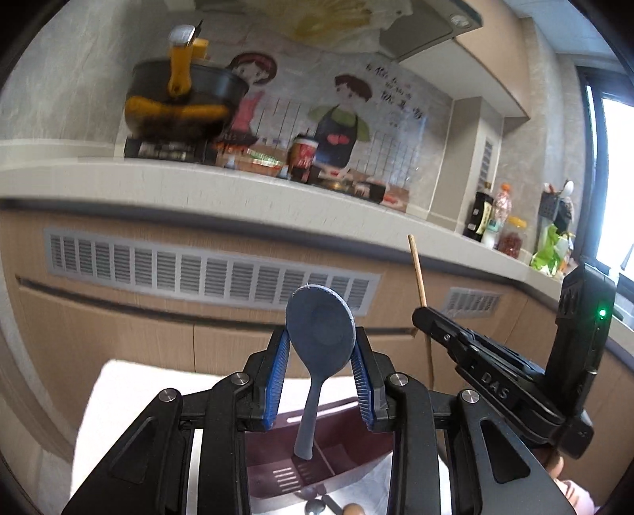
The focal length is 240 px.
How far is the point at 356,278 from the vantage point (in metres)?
0.390

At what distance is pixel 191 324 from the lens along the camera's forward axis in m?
0.346

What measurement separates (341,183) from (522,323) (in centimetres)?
70.6

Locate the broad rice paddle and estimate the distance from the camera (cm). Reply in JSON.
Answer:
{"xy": [320, 349], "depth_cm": 11.3}

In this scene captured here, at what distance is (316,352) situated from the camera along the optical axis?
11.3 cm

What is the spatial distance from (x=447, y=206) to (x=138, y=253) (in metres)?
1.099

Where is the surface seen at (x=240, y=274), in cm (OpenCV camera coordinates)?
(-10.8, 0.9, 33.1)

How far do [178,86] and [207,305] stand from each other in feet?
1.252

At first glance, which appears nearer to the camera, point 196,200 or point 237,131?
point 196,200

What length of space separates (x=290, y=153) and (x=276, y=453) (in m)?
0.821

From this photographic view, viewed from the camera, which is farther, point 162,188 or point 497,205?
point 497,205

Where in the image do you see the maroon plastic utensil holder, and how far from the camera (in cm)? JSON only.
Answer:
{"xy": [344, 455], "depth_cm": 28.6}

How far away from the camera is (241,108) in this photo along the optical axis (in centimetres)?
69.0

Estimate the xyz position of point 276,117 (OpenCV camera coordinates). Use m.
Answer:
(-0.147, -0.533, 0.738)

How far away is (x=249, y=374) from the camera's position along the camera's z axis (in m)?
0.082

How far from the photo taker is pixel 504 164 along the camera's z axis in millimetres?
809

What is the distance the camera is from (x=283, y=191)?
0.930 feet

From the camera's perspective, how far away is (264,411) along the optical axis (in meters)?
0.067

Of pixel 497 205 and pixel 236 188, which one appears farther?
pixel 497 205
